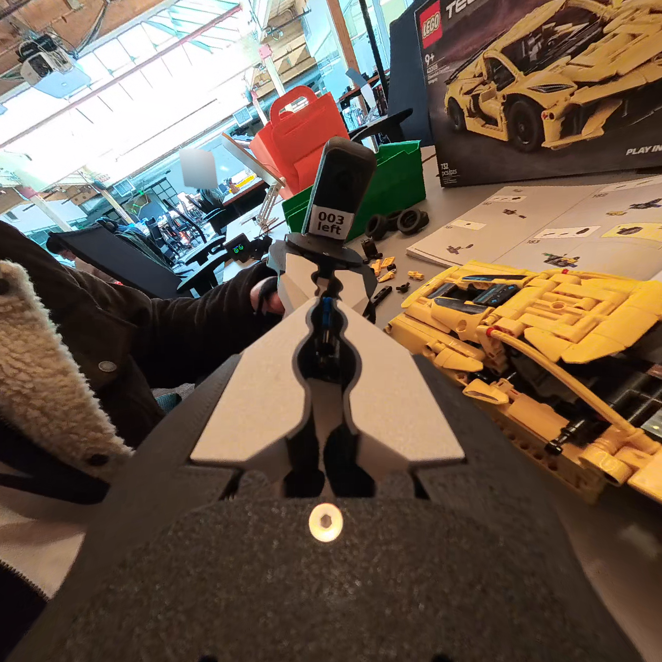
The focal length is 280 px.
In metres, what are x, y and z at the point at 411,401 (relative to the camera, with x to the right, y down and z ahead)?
(0.023, 0.020, 0.078)

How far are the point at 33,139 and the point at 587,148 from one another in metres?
7.36

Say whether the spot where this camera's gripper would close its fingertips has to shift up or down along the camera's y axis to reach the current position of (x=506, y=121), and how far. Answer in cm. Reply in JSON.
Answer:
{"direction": "up", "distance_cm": 28.8}

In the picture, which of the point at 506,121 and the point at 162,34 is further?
the point at 162,34

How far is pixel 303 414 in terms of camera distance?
74 millimetres

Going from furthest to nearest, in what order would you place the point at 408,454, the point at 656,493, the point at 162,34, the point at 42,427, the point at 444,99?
the point at 162,34, the point at 444,99, the point at 42,427, the point at 656,493, the point at 408,454

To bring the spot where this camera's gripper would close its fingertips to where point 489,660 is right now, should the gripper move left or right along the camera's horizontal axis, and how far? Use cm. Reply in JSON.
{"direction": "right", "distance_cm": 2.1}

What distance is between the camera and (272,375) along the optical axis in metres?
0.09

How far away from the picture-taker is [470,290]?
0.23m

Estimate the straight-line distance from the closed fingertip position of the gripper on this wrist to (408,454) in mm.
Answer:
100

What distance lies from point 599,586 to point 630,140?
0.44 meters

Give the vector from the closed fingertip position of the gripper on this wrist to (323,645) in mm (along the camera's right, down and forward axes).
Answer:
(0, 57, -115)

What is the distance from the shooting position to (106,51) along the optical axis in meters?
4.20

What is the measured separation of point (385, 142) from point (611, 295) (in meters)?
3.70

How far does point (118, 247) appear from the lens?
1108 millimetres

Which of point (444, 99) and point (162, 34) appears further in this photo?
point (162, 34)

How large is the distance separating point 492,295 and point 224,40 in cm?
730.0

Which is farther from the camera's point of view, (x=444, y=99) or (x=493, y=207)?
(x=444, y=99)

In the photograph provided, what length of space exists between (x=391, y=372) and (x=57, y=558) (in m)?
0.28

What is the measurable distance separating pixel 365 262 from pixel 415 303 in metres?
0.24

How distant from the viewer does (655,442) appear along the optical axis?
0.11 meters

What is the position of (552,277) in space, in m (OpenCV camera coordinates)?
(0.141, -0.034, 0.176)

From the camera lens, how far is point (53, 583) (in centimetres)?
18.5

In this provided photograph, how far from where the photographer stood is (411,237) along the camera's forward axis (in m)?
0.47

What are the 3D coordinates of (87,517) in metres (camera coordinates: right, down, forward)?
(-0.195, 0.149, 0.222)

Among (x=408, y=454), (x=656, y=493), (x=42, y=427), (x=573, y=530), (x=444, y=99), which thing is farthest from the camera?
(x=444, y=99)

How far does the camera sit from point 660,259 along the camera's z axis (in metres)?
0.21
